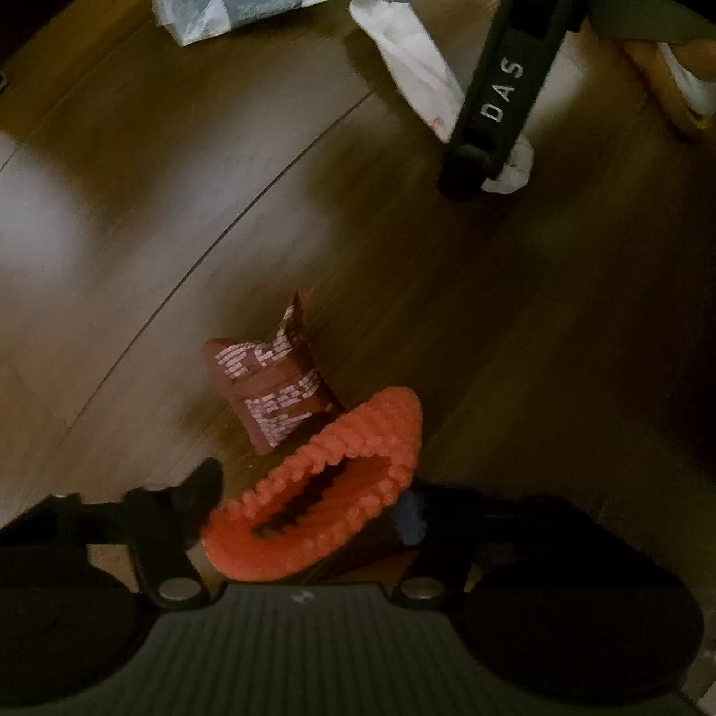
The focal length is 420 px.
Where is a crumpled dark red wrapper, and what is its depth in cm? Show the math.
Position in the image: (276, 387)
Opposite edges: (228, 403), (312, 357)
Span in pixels = √((312 - 228)² + (403 - 357)²) = 96 px
True span ≈ 4.2 cm
Depth = focal length · true span / span in pixels = 420 · 4.2 / 96 = 18.4 cm
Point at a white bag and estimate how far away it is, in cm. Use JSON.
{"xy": [417, 67], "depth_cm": 17.1}
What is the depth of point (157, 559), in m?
0.07
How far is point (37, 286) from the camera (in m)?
0.18
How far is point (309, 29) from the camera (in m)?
0.19
